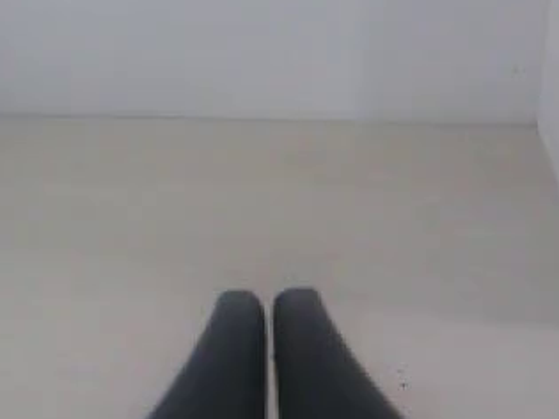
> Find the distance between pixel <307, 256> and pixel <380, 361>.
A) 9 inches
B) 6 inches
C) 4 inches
C
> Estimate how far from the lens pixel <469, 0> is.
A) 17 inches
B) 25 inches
B
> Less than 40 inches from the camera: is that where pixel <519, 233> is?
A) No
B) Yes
B
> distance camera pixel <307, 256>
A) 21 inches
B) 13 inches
A
